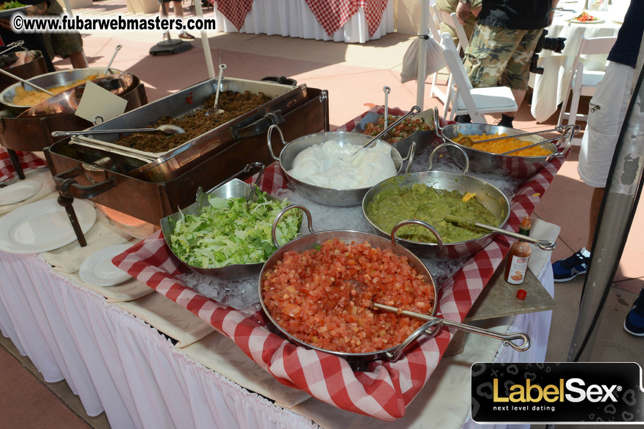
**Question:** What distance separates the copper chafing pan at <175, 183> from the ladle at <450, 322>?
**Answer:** 61.2 cm

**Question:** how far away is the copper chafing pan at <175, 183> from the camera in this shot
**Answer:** 108.5 cm

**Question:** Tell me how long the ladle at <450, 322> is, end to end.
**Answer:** 29.2 cm

